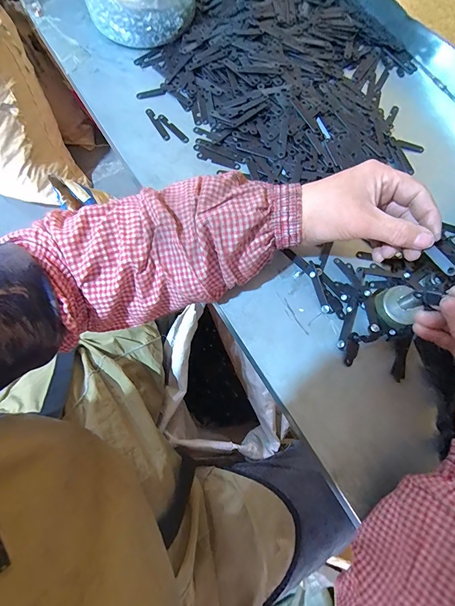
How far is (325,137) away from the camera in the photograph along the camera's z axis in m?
0.368

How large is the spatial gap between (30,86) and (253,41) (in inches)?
36.32

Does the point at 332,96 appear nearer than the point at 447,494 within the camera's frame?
No

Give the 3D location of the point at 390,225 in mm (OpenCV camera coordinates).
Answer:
(130, -61, 258)

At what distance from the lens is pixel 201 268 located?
10.72 inches

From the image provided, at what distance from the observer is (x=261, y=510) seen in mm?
451

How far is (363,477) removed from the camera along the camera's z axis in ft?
0.943

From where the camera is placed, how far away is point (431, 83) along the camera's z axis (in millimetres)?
422

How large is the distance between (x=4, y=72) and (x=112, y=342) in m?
0.902

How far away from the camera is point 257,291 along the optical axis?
0.336 meters

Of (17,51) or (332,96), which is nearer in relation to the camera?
(332,96)

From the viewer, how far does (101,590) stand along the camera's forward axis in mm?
196

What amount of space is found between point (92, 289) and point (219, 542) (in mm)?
392

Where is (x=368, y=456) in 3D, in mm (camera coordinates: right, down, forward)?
(127, 138, 293)

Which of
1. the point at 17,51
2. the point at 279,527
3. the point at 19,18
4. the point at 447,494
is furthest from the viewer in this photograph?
the point at 19,18

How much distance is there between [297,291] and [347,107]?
0.798ft

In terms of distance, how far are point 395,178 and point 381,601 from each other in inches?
12.39

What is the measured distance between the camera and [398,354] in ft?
1.056

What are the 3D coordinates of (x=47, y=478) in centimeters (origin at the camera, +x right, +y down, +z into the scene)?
(-12.9, 12.6, 23.3)

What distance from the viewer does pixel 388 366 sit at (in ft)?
1.042

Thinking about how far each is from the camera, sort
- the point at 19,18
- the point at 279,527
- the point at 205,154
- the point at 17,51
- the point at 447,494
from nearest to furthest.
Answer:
the point at 447,494 → the point at 205,154 → the point at 279,527 → the point at 17,51 → the point at 19,18

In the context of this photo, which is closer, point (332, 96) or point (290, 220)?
point (290, 220)

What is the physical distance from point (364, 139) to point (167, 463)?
47.5 cm
